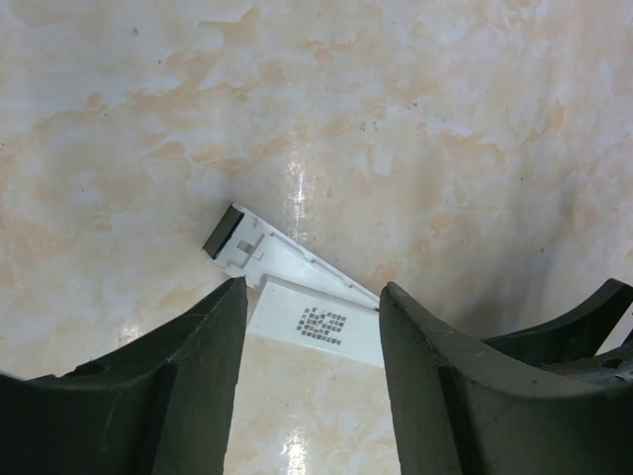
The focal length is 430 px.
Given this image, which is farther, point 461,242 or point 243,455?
point 461,242

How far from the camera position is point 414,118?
0.787ft

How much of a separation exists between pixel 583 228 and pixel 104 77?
322mm

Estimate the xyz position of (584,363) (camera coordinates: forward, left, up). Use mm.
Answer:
(212, -133, -62)

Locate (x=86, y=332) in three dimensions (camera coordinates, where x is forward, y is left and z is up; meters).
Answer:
(0.193, 0.105, -0.044)

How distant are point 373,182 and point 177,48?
11.8 cm

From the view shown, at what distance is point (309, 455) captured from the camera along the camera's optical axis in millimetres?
256

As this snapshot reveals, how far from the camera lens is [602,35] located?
0.28 meters

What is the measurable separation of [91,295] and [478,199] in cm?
22.4

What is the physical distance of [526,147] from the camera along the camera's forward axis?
0.909 feet

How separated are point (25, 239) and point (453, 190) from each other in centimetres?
22.4

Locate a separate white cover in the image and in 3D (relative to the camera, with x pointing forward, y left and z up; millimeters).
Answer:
(319, 321), at (209, -2, -41)

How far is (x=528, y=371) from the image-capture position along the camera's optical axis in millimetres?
78

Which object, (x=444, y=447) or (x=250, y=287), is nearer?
(x=444, y=447)

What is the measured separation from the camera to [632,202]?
0.33 m

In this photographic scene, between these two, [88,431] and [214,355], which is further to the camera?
[214,355]

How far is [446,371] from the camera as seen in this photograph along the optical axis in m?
0.08

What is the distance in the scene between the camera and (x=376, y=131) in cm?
23.2
